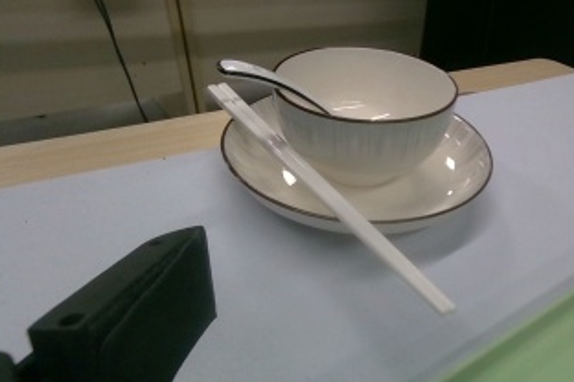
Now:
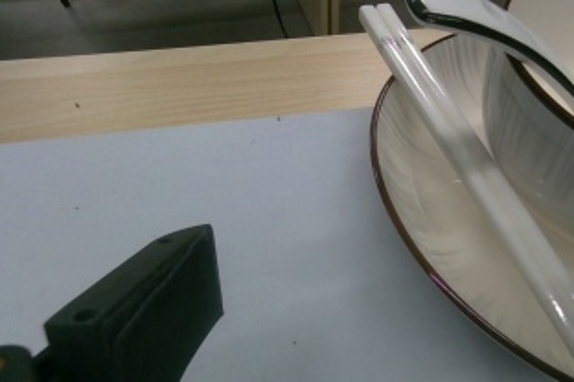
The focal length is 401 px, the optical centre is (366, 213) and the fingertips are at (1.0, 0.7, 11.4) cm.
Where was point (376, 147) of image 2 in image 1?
[224, 149]
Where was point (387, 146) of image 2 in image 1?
[233, 152]
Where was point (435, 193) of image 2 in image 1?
[266, 174]
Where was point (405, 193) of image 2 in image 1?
[249, 175]
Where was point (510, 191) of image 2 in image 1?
[296, 154]
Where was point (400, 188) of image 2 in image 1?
[244, 171]
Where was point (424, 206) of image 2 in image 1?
[262, 181]
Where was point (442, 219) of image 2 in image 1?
[273, 185]
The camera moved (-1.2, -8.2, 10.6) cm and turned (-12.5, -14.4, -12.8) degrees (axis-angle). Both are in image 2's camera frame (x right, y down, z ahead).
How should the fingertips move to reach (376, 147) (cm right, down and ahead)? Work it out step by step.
Same point in image 1: (224, 149)
Lens distortion: small
Corrected for the turn = (224, 149) rotated by (12.5, 14.4, 12.8) degrees = (352, 41)
Parallax in y = 41 - 147 = -106 px
Pixels from centre = 41 - 213 = -172 px
Depth = (focal length · move down - pixels from centre · move ahead) / parallax = (401 · (-8.2) - (-172) · 10.6) / (-106) = (-3288.2 - (-1823.2)) / (-106) = -1465 / (-106) = 13.8 cm
Right of the camera = (x - centre x) · depth / focal length = (376 - 366) · 13.8 / 401 = 0.3 cm
Down from the camera = (y - centre y) · depth / focal length = (147 - 213) · 13.8 / 401 = -2.3 cm
From the fingertips = (right, down, depth) - fingertips = (0.3, -2.3, 13.8) - (1.0, 0.7, 11.4) = (-0.7, -3.0, 2.4) cm
Would closing now pinch that exact spot? no
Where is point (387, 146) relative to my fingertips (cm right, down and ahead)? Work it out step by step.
Same point in image 1: (233, 152)
Lens distortion: small
Corrected for the turn = (233, 152) rotated by (12.5, 14.4, 12.8) degrees = (360, 45)
Parallax in y = 45 - 146 = -101 px
Pixels from centre = 45 - 213 = -168 px
Depth = (focal length · move down - pixels from centre · move ahead) / parallax = (401 · (-8.2) - (-168) · 10.6) / (-101) = (-3288.2 - (-1780.8)) / (-101) = -1507.4 / (-101) = 14.9 cm
Right of the camera = (x - centre x) · depth / focal length = (387 - 366) · 14.9 / 401 = 0.8 cm
Down from the camera = (y - centre y) · depth / focal length = (146 - 213) · 14.9 / 401 = -2.5 cm
From the fingertips = (right, down, depth) - fingertips = (0.8, -2.5, 14.9) - (1.0, 0.7, 11.4) = (-0.2, -3.2, 3.5) cm
Would closing now pinch that exact spot? no
